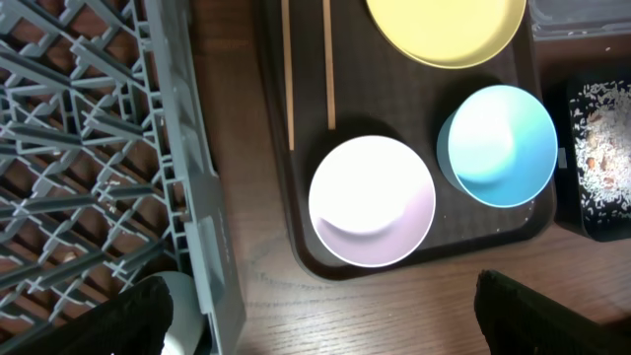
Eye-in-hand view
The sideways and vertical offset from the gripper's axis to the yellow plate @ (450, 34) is 5.7 inches right and 2.4 inches up.
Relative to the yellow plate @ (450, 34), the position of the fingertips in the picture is lower.
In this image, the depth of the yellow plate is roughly 13.8 inches.
